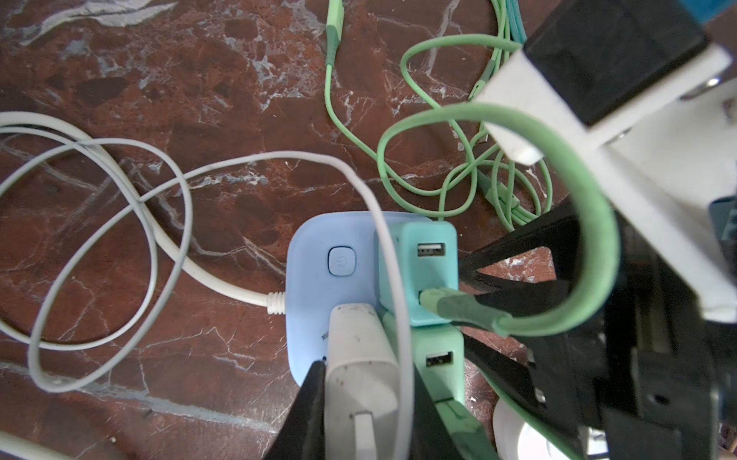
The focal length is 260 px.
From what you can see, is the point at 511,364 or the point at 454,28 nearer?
the point at 511,364

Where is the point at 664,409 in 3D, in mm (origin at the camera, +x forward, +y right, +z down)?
(64, 74, 42)

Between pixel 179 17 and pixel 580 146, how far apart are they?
225 millimetres

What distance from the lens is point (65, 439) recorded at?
0.493 ft

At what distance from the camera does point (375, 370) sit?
0.245ft

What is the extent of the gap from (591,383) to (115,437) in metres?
0.244

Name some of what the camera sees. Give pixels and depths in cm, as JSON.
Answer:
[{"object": "teal plug", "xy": [418, 254], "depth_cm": 10.8}, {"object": "green plug", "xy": [438, 358], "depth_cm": 10.9}, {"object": "white plug", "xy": [361, 358], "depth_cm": 7.7}]

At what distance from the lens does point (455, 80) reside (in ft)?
0.640

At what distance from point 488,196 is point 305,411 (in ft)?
0.579

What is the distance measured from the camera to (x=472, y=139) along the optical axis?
0.183m

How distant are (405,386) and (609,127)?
8.8 cm

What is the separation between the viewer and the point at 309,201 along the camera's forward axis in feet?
0.576

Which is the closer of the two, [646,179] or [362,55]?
[646,179]

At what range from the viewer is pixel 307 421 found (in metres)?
0.066

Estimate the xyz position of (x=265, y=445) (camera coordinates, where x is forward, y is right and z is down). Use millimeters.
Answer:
(169, -66, 133)

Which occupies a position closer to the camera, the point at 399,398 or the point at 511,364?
the point at 399,398

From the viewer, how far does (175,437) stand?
0.526ft

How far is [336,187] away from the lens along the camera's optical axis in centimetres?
17.9
